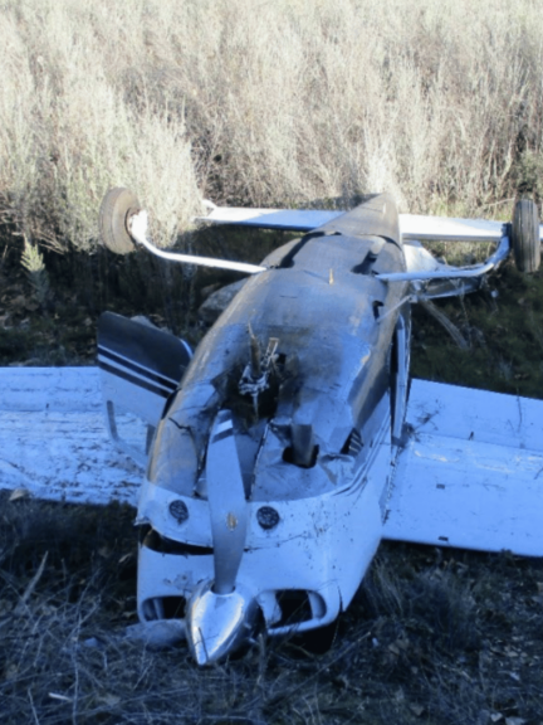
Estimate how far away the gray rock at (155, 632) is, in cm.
426.6
